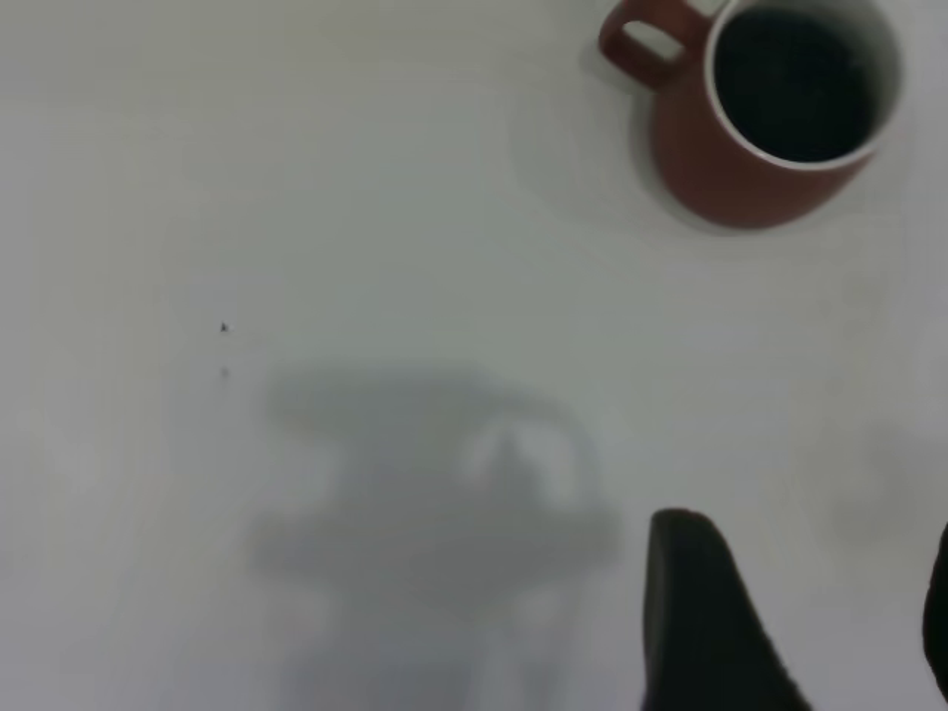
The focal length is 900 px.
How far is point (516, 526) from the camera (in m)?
0.423
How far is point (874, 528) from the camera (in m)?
0.424
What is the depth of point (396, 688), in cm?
41.8
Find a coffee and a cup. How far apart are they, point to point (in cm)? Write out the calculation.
Coffee: at (791, 80), depth ≈ 40.0 cm
Cup: at (732, 181), depth ≈ 37.7 cm
Difference across the image ≈ 5.8 cm
Depth difference = 40.0 − 37.7 = 2.3 cm
Straight-line distance = √(difference across the image² + depth difference²) = √(5.8² + 2.3²) = 6.2 cm
